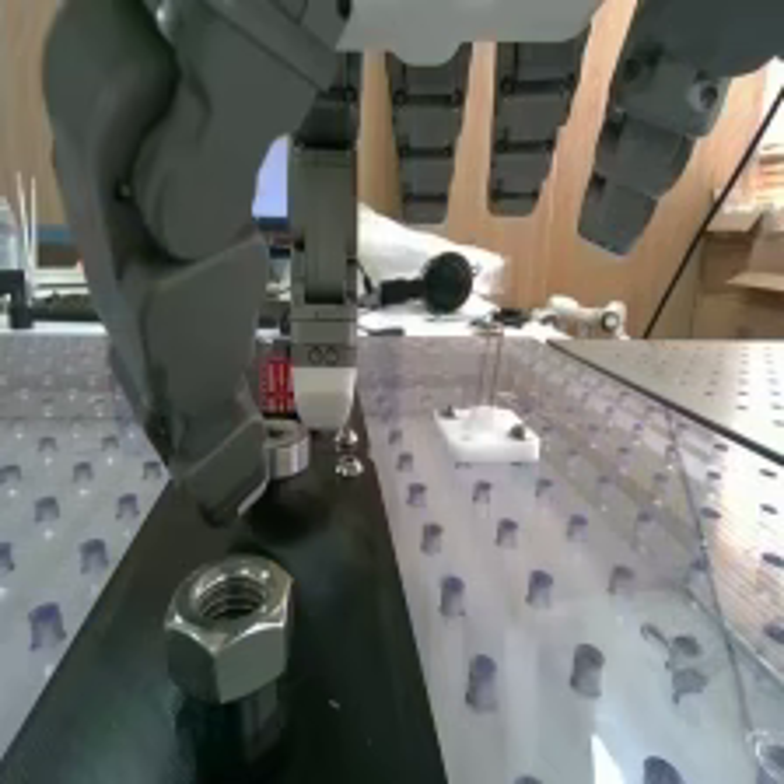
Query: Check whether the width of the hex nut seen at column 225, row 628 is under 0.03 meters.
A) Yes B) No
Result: A
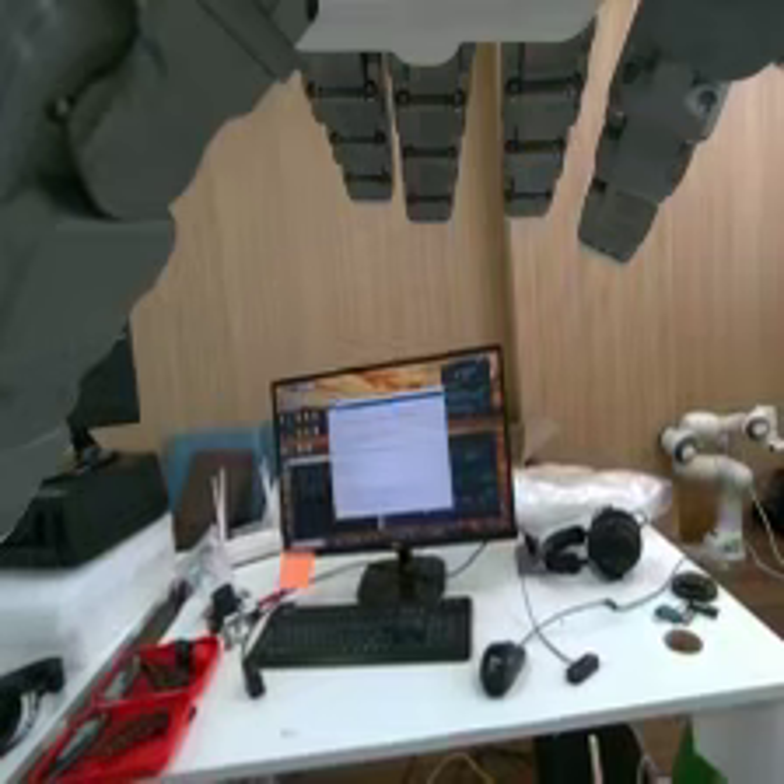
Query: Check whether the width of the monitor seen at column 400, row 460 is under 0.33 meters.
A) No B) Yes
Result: A
